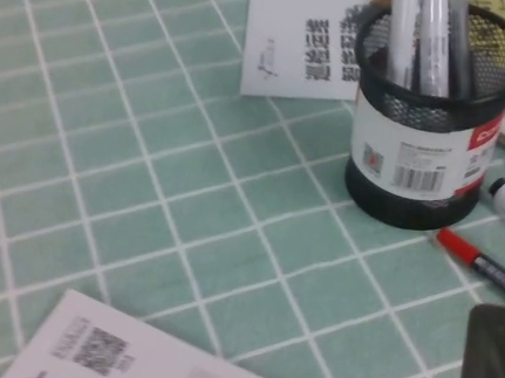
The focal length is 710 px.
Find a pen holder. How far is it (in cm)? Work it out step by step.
Pixel: (421, 149)
Opposite edges: (356, 110), (501, 122)
Apparent size = sqrt((501 - 356)^2 + (122 - 110)^2) = 145 px
True size: about 7.7 cm
Depth = focal length * true size / apparent size = 710 * 7.7 / 145 = 37.7 cm
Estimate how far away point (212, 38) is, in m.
0.569
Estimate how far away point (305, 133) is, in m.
0.492
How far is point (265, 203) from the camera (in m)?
0.447
